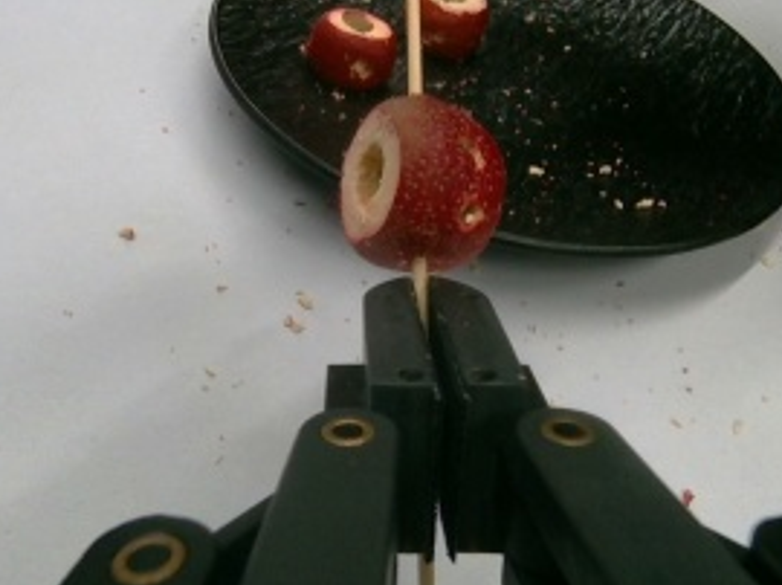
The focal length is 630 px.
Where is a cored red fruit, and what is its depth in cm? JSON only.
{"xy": [421, 183], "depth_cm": 8.8}
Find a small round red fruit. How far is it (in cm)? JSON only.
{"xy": [354, 41], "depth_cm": 20.1}
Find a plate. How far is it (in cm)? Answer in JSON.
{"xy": [629, 102], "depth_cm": 23.4}
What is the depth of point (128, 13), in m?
0.247
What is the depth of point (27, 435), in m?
0.135
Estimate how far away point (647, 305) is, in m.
0.182
